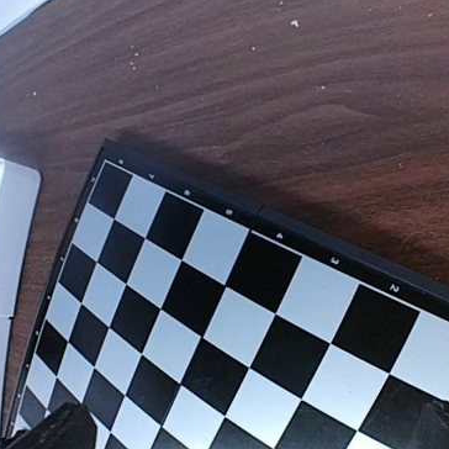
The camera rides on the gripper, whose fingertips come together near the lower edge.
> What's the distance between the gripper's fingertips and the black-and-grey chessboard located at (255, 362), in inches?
Approximately 4.4 inches.
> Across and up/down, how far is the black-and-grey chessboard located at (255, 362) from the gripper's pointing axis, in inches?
0.1 inches to the right and 2.5 inches down.
